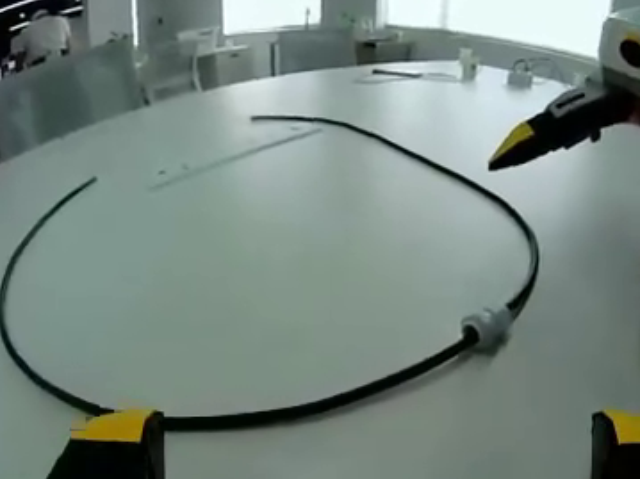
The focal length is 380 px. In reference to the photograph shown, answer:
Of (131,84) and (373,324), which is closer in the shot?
(373,324)

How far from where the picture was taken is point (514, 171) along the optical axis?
43.6 centimetres

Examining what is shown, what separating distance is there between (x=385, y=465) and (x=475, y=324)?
0.095m

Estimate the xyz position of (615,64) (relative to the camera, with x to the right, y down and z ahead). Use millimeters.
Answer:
(206, -131, 187)

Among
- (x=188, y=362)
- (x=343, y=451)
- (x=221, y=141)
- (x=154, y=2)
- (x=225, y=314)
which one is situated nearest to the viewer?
(x=343, y=451)

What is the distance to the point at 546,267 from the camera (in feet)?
0.862

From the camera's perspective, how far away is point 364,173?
43.3 centimetres

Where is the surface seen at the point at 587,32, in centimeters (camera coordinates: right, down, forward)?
(154.8, -128.9, 159.5)

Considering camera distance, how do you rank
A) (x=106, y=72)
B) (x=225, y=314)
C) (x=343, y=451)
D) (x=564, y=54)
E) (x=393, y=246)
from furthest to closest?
(x=564, y=54), (x=106, y=72), (x=393, y=246), (x=225, y=314), (x=343, y=451)

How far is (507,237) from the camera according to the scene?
0.995 feet

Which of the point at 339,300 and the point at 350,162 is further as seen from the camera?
the point at 350,162

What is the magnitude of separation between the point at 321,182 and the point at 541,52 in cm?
227.7

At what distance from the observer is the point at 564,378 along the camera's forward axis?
0.569 feet

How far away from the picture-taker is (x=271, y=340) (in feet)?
0.726

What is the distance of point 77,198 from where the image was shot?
427mm

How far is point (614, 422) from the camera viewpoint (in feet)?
0.235

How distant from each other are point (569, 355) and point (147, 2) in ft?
24.484

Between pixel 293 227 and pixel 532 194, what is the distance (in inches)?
10.59

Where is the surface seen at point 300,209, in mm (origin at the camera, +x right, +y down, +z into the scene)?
(-19, -29, 361)

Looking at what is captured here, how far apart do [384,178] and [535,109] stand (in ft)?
2.240

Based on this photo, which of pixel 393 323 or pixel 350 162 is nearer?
pixel 393 323

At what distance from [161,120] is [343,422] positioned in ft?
2.556

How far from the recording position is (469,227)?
1.055 ft
